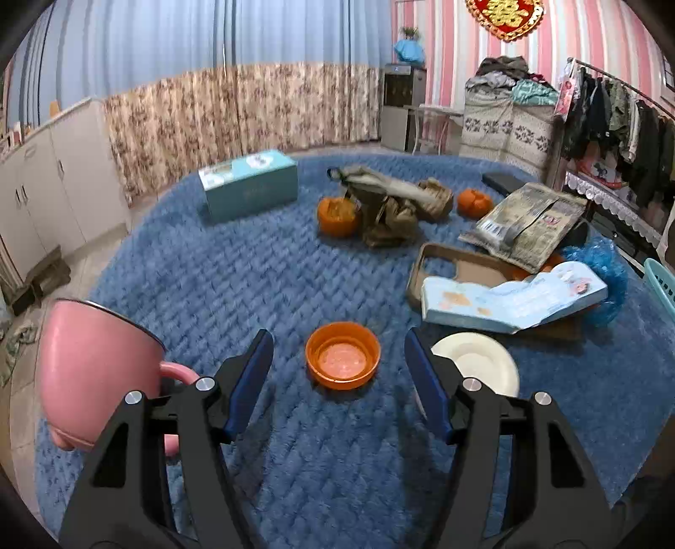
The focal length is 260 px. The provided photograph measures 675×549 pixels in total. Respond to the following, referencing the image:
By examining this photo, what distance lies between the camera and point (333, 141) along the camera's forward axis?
8.657ft

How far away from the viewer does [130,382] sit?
0.265 feet

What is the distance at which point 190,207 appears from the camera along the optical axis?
296mm

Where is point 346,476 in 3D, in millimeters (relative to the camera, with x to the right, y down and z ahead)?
(4, 97, 94)

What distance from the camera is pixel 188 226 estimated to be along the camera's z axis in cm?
25.9

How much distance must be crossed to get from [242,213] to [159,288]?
130 mm

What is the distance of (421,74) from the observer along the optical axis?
2124mm

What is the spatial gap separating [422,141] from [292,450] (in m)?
2.870

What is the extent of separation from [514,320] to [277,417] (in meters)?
0.157

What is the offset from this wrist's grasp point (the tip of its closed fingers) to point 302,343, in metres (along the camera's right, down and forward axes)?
(-0.021, 0.010, 0.022)

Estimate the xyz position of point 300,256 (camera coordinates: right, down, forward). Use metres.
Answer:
(-0.031, -0.011, 0.219)

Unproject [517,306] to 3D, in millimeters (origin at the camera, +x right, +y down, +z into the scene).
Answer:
(129, 27, 152)

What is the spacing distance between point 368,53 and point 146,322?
3.147m

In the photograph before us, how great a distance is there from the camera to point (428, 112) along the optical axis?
7.116ft

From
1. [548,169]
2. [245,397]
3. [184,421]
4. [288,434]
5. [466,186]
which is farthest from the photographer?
[548,169]

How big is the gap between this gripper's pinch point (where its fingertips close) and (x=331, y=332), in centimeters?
1.8

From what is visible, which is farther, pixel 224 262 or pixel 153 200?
pixel 153 200

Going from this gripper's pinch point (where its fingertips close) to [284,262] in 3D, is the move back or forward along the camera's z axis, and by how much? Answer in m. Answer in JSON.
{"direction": "forward", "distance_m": 0.081}

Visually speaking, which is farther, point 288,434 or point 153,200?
point 153,200

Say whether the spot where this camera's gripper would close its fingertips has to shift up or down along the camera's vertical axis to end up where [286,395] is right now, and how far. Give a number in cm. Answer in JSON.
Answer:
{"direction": "down", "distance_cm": 3.3}

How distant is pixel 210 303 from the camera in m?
0.174

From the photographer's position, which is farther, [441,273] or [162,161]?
[162,161]

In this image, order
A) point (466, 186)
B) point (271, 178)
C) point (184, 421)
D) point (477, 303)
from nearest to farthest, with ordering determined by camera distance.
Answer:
point (184, 421) → point (477, 303) → point (271, 178) → point (466, 186)

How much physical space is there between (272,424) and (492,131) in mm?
2296

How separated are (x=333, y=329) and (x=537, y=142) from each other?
2179 mm

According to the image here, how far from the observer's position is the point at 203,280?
19.2 centimetres

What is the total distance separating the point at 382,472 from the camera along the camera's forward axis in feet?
0.309
